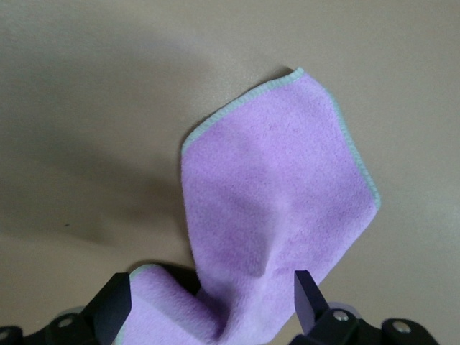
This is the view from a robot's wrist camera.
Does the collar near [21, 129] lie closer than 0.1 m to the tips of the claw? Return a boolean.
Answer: This photo doesn't show any collar.
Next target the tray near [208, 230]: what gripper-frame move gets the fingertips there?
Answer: The camera can't see the tray from here.
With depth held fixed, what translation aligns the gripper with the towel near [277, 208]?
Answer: Right 0.041 m, up 0.033 m
